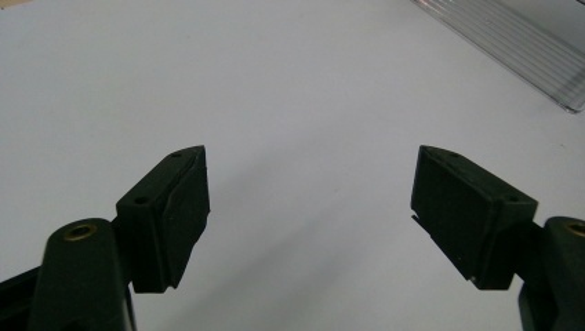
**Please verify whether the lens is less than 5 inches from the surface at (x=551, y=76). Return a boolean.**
False

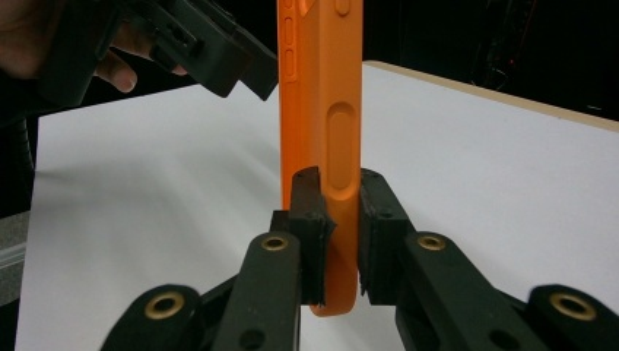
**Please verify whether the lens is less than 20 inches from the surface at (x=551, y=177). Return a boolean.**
True

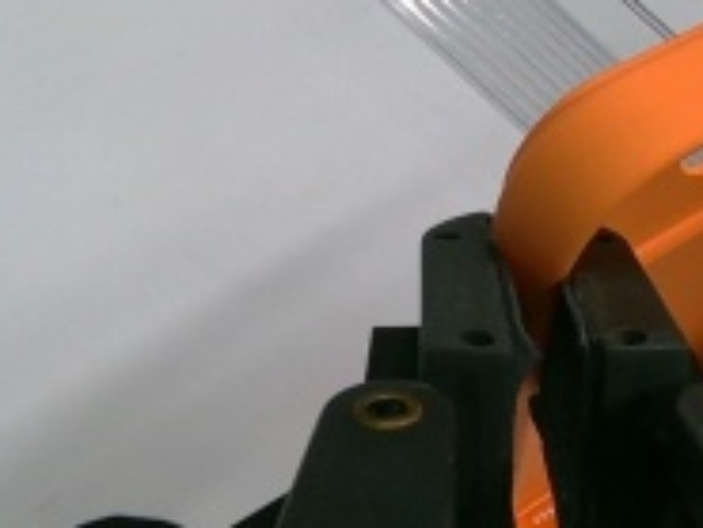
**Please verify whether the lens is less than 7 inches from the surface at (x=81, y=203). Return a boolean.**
False

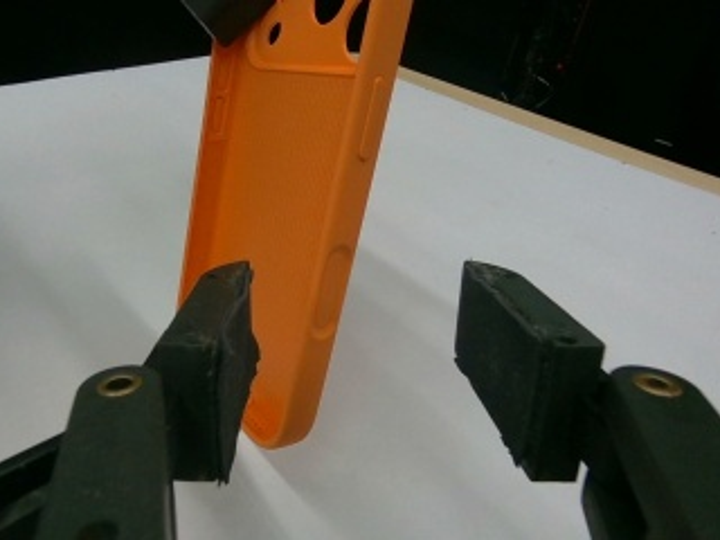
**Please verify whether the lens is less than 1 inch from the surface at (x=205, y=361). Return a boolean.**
False

